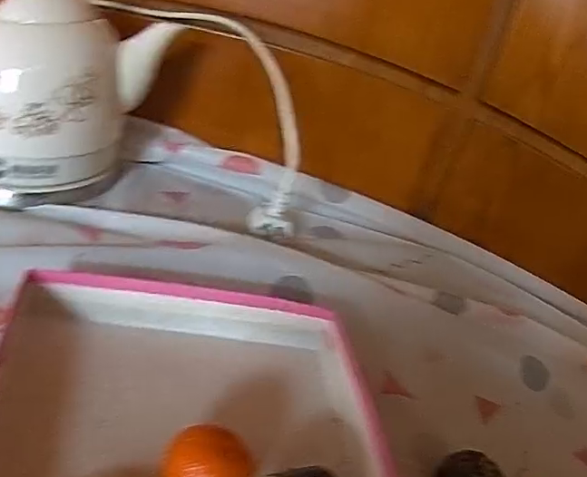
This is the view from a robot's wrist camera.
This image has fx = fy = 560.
Measured from the camera, the surface at [210, 242] is 38 cm away.
Of the surface at [514, 4] and the surface at [36, 156], the shallower in depth is the surface at [36, 156].
In this photo, of the surface at [337, 323] and the surface at [28, 372], the more distant one is the surface at [337, 323].
In the real scene, the surface at [28, 372] and the surface at [276, 284] are separated by 18 cm, point to point.
